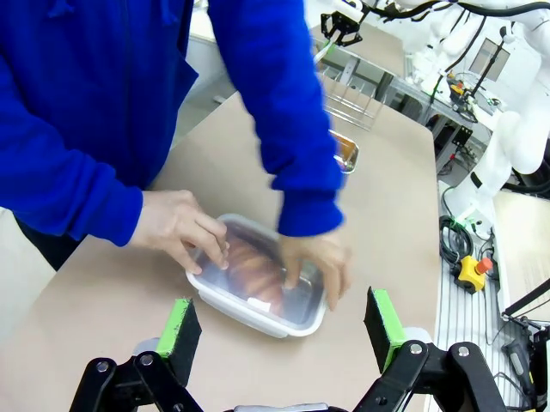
Which is the more faraway one, the point at 273,95 or the pan at 257,290? -> the pan at 257,290
Which is closer to the camera if you compare the point at 469,106 and the point at 308,312? -> the point at 308,312
How far away from the viewer does the point at 338,98 sit? No need to be exact. Say it as you would aloud. -> ninety-three centimetres
Find the distance between the point at 401,193 and the camera. No need to be exact. Say it as you would aloud. -> seventy-one centimetres
distance from camera to the point at 463,43? No need to be exact. Say it as you would aloud. -> one hundred thirty-seven centimetres
Work out how far the point at 399,41 is from the camera's viewpoint. No need to be exact. Say it as you would aloud. -> two hundred twenty-four centimetres
How long would a straight line from the point at 463,43 to the point at 338,98 be? No need to be exact. Say it as you would aloud. -> one hundred sixteen centimetres
Find the real distance, not the image one, between the point at 399,41 and the pan at 257,290. No need to be exact. Say it as you would aloud. -> two hundred sixty-two centimetres
